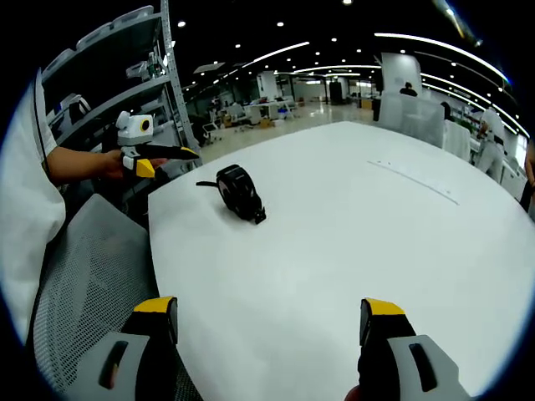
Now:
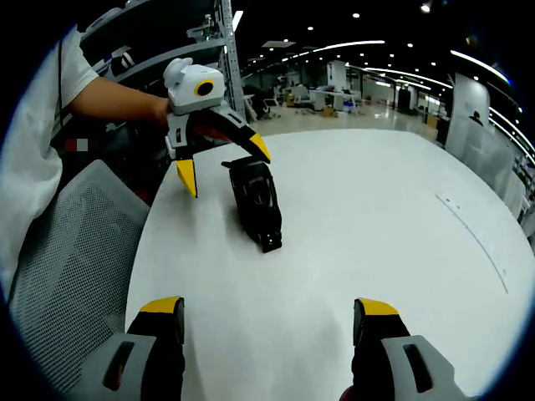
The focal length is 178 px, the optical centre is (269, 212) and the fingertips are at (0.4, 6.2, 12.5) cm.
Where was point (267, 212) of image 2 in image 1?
[252, 198]
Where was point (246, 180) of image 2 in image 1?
[233, 178]
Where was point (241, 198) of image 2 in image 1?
[231, 193]
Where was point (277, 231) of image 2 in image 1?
[260, 208]
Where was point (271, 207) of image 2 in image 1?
[252, 196]
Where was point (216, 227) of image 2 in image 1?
[214, 224]
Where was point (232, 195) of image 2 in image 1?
[219, 197]
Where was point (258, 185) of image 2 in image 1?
[242, 179]
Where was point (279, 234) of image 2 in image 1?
[262, 209]
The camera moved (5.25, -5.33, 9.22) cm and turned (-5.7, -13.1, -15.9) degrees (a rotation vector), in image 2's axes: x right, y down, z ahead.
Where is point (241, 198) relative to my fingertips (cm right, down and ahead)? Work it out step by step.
In image 1: (231, 193)
Lens distortion: small
Without the rotation = (231, 193) rotated by (5.7, 13.1, 15.9) degrees = (281, 171)
Parallax in x = 281 - 241 = 40 px
Pixels from centre = 281 - 269 = 12 px
Depth = (focal length * move right - pixels from centre * move ahead) / parallax = (178 * 5.25 - 12 * 9.22) / 40 = (934.5 - 110.64) / 40 = 823.86 / 40 = 20.6 cm
Right of the camera: about -3.4 cm
Down from the camera: about -1.6 cm
Offset = (right, down, depth) - fingertips = (-3.4, -1.6, 20.6) - (0.4, 6.2, 12.5) = (-3.8, -7.8, 8.1) cm
Would the fingertips close on that exact spot? no
